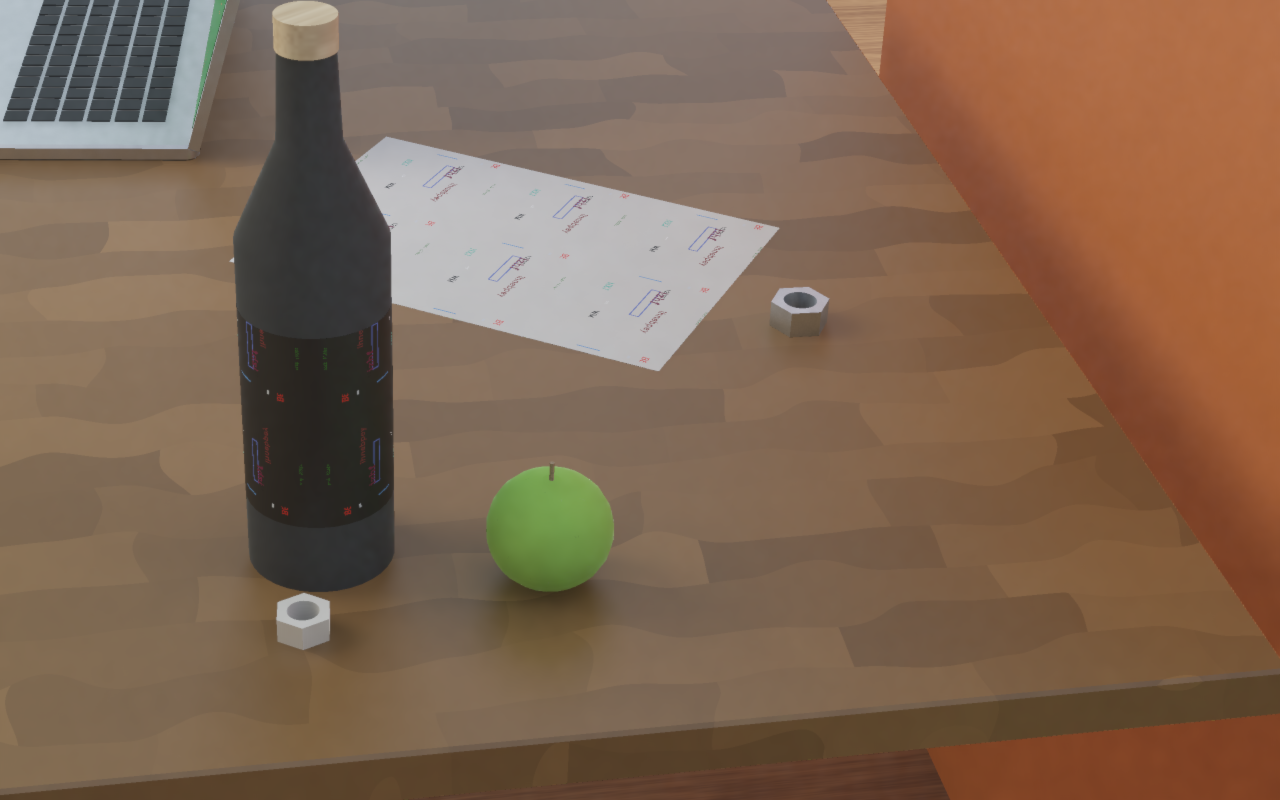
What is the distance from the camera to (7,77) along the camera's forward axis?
170.2 cm

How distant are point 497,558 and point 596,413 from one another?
0.19m

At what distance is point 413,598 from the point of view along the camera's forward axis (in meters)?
1.21

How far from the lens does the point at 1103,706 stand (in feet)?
3.87

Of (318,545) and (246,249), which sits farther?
(318,545)

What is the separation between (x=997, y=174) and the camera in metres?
1.85

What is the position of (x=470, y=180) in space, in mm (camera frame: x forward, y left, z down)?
(1620, 116, -150)

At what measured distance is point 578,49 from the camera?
5.976ft

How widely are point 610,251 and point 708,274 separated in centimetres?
6.9

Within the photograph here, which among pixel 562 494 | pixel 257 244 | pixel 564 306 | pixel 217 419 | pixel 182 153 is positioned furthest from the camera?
pixel 182 153

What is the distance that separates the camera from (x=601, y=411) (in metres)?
1.37

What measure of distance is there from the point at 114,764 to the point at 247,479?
0.17 m

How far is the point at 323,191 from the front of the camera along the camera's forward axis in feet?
3.64

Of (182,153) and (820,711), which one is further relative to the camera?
(182,153)

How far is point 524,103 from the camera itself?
68.21 inches

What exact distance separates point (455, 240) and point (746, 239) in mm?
192

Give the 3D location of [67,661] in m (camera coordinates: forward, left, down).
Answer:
(1.154, 0.279, 0.128)
